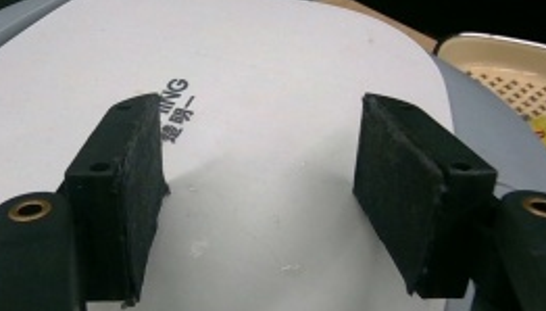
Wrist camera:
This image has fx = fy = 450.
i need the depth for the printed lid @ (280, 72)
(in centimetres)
I'd say 14.2 centimetres.
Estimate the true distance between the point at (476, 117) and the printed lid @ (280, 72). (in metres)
Around 0.061 metres, point to point.
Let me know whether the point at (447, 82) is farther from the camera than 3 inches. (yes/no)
Yes.
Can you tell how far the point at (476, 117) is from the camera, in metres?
Its depth is about 0.143 metres.
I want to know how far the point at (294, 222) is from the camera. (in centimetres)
I'd say 9.1 centimetres.
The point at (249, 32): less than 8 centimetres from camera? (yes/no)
No.
